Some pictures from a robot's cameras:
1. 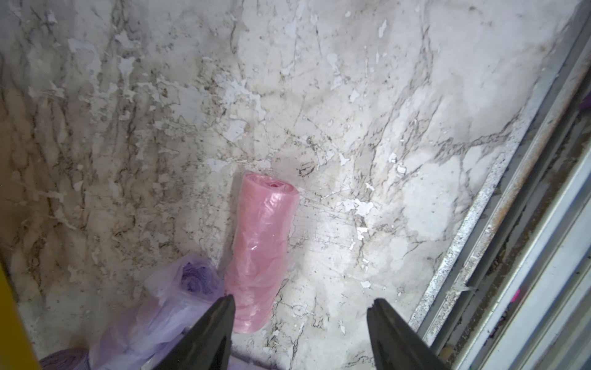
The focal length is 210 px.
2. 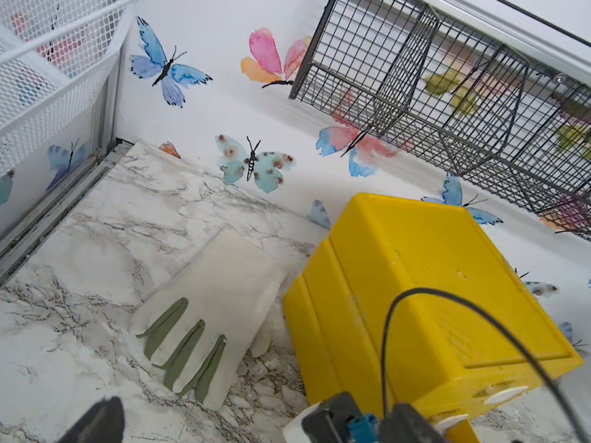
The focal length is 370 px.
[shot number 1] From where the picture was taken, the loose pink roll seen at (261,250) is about 5.0 inches away.
